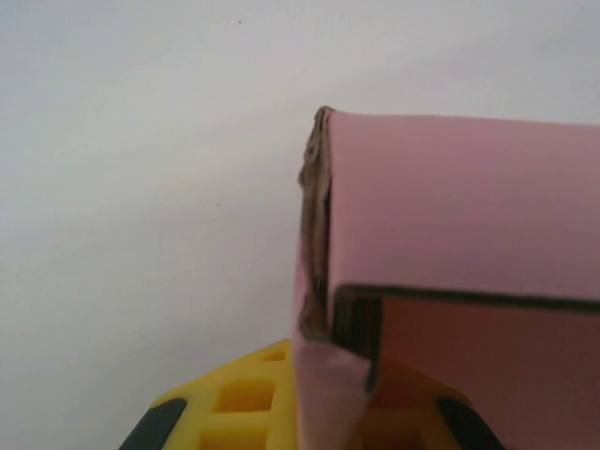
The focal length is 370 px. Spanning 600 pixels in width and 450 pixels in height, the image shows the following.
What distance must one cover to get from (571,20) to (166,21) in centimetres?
27.1

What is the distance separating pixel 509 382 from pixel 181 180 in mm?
159

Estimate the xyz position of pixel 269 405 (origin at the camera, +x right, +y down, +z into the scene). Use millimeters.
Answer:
(-5, 35, 71)

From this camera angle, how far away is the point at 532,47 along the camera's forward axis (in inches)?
8.69

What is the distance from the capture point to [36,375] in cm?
13.2

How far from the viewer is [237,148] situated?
188 millimetres

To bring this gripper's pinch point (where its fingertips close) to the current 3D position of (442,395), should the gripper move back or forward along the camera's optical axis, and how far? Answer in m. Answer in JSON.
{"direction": "back", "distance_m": 0.029}

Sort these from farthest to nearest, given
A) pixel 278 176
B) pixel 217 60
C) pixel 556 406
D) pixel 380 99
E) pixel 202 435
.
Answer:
pixel 217 60
pixel 380 99
pixel 278 176
pixel 556 406
pixel 202 435

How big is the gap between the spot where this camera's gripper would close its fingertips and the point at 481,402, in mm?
72

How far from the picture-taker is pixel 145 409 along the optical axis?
0.124m

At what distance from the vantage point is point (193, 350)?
0.134 meters

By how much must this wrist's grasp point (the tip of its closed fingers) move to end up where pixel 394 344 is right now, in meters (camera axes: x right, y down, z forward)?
(0.033, 0.008, 0.037)

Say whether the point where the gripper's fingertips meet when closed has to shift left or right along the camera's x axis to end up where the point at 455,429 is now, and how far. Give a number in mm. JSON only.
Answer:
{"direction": "right", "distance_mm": 22}

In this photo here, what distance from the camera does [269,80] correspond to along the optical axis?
0.714 ft

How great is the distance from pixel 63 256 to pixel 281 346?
123mm

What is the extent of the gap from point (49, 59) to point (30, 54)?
1.7 centimetres

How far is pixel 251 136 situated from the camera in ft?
0.633

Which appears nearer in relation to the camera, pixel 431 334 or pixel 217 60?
pixel 431 334

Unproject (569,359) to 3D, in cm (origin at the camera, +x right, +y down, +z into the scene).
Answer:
(9.5, 4.7, 12.6)

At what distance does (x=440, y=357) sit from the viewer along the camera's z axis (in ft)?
0.420

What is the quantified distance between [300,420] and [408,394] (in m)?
0.020

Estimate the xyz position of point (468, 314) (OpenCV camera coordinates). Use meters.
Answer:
(0.062, 0.032, 0.132)

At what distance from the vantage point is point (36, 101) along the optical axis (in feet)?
0.720

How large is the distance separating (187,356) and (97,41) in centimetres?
23.4

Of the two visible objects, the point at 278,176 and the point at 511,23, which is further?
the point at 511,23

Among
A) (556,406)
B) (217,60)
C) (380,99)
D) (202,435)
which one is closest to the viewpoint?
(202,435)

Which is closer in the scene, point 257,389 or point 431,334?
point 257,389
